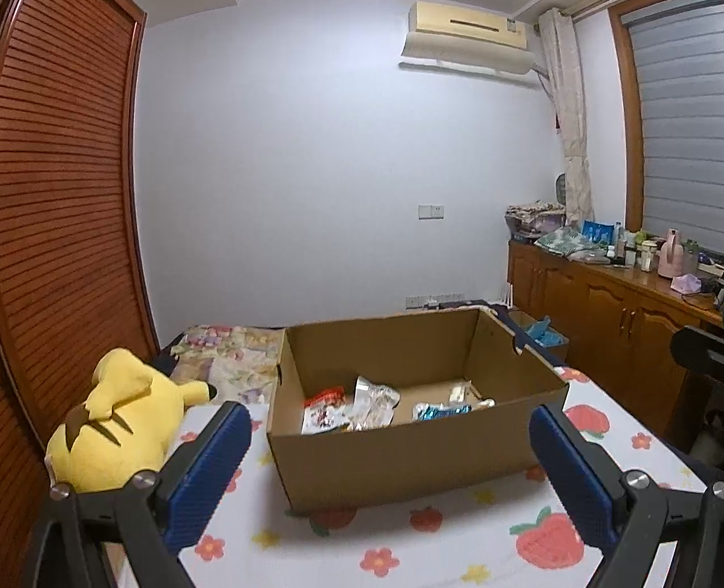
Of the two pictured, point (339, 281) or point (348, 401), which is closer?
point (348, 401)

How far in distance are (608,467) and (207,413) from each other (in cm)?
53.8

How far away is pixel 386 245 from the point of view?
220.2 cm

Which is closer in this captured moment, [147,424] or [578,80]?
[147,424]

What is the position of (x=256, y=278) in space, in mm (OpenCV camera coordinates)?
(-671, -101, 2153)

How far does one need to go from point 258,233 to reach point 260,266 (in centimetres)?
21.1

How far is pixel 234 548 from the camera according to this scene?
10.48 inches

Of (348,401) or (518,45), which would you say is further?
(518,45)

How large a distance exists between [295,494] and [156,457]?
44.1 cm

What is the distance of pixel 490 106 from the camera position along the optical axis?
1991 millimetres

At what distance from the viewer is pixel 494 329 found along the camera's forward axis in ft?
1.549

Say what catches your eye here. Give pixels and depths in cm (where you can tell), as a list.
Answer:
- slatted wooden wardrobe (43, 242)
- strawberry-and-flower sheet (423, 571): 24.0 cm
- yellow plush toy (123, 412): 55.4 cm
- open cardboard box (395, 463): 30.0 cm

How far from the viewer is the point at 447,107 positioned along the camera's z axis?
197.3 cm

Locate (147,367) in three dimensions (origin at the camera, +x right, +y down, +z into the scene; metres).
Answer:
(-0.504, 0.165, 0.687)

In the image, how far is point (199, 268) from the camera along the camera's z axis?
207.9 centimetres

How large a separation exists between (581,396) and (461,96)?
2.118 metres

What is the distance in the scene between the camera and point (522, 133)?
6.769 ft

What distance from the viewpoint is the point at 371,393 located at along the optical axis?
0.485m
